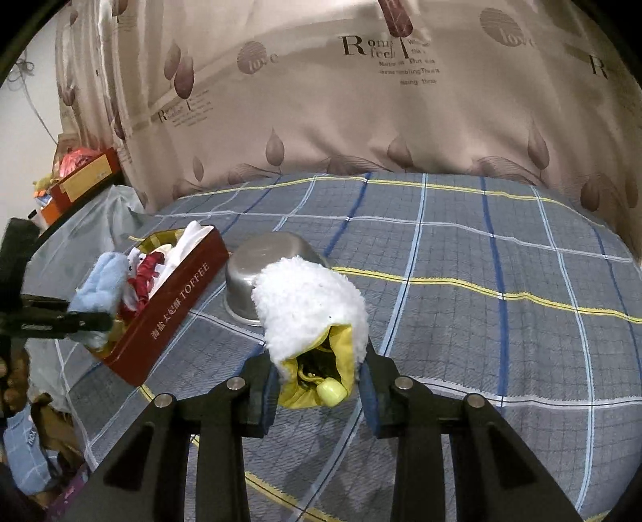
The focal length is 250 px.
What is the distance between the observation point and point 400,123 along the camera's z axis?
358mm

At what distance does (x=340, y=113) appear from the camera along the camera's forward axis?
0.391 metres

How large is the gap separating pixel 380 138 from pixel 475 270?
299 millimetres

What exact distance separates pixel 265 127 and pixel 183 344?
461 millimetres

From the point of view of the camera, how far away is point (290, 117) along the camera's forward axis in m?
0.430

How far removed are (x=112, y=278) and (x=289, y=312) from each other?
0.799 feet

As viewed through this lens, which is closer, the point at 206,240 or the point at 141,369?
the point at 141,369

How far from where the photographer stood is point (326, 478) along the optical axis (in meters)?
0.115

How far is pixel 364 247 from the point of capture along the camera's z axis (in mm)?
293

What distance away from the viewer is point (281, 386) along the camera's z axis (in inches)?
3.64

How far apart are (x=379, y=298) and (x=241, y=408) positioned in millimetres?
180

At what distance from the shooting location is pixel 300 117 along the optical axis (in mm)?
424

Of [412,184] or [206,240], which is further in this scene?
[412,184]

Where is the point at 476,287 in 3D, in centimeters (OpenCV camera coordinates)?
(15.5, 1.5, 20.9)

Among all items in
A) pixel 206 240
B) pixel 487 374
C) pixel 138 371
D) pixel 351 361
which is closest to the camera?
pixel 351 361

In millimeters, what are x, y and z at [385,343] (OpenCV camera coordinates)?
(53, 57, 189)

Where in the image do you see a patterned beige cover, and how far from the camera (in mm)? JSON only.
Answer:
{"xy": [360, 121], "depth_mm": 387}

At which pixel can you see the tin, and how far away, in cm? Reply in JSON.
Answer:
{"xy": [176, 310], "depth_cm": 24.8}

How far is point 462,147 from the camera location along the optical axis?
0.338 metres
